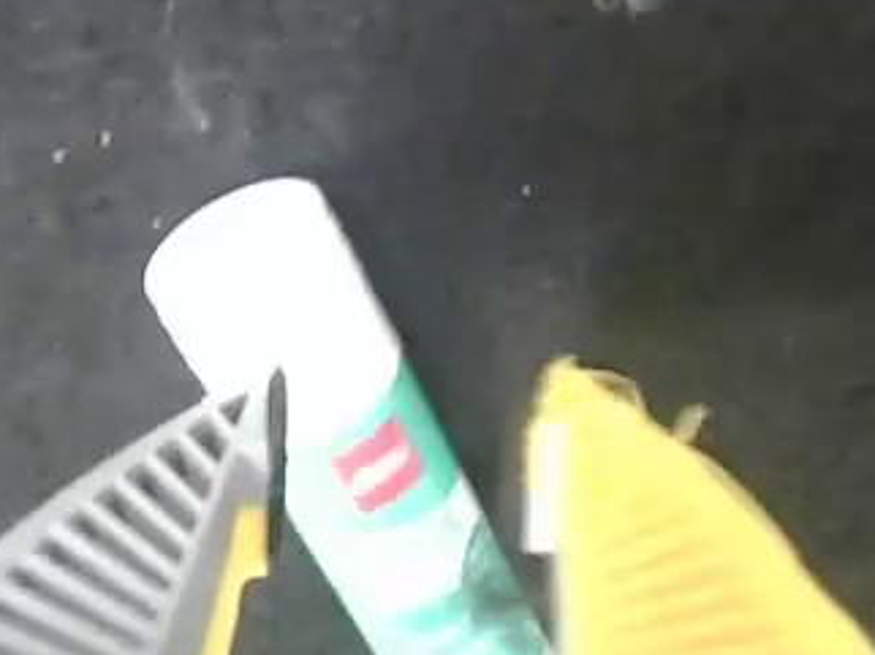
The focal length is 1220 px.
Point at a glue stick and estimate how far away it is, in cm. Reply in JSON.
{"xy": [256, 286], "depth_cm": 14.4}
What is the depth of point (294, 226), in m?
0.143
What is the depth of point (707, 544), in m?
0.105
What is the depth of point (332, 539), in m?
0.159
